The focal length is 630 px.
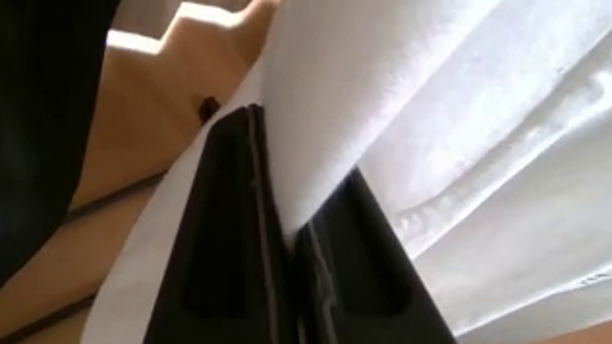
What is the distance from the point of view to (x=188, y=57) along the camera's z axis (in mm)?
1472

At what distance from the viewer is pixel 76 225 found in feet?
4.013

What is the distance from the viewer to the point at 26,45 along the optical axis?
333mm

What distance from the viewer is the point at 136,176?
130.5 cm

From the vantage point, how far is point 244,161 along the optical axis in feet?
0.365

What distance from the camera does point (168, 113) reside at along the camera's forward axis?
139.4 centimetres

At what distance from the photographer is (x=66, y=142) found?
0.470m
